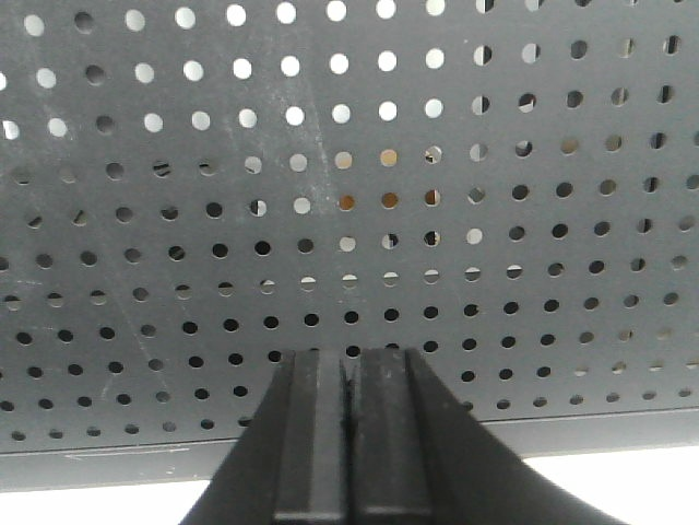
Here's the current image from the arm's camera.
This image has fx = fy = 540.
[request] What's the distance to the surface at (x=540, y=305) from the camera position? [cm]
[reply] 21.1 centimeters.
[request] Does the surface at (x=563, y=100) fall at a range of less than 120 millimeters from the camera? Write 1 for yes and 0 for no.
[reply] 0
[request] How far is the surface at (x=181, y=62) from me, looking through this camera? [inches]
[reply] 6.9 inches.
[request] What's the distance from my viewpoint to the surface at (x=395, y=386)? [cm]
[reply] 9.5 centimeters.
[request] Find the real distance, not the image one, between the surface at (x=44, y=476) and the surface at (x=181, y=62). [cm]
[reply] 18.7 centimeters.
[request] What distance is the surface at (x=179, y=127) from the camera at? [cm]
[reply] 18.1 centimeters.
